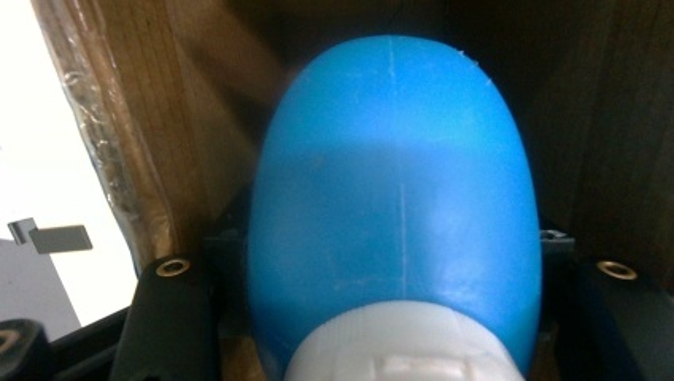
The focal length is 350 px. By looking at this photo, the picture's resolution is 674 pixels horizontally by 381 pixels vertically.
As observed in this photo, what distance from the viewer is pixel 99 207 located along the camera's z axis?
253 mm

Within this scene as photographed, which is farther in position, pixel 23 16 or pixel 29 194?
pixel 29 194

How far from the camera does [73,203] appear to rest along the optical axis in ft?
0.829

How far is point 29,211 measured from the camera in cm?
26.0

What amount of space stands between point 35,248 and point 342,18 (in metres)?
0.296

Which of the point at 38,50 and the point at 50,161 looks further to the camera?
the point at 50,161

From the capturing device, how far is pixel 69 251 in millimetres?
270

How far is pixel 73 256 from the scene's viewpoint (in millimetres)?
271

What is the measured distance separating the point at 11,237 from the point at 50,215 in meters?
0.051

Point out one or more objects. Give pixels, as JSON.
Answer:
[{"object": "white cap", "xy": [402, 350]}]

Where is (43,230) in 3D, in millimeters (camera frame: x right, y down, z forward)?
(-227, 31, 264)

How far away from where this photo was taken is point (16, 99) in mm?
225

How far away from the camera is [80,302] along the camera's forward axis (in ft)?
0.950

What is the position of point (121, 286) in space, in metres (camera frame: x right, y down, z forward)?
(-0.177, 0.078, 0.281)

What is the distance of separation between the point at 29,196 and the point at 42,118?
6.6 centimetres

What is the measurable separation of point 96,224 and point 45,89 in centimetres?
9.9

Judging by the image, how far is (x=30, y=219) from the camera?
0.865 ft
